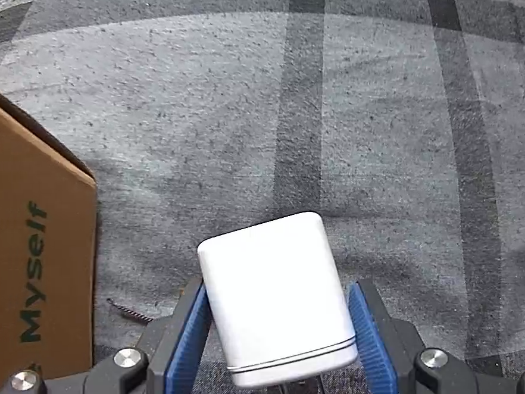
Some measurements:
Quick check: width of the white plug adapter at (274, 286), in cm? 4.0 centimetres, roughly.
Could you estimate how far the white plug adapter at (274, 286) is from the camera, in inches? Estimated at 4.2 inches.
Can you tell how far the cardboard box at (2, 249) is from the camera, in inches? The depth is 4.6 inches.
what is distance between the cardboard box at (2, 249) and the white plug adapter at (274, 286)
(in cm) My estimate is 11.3 centimetres.
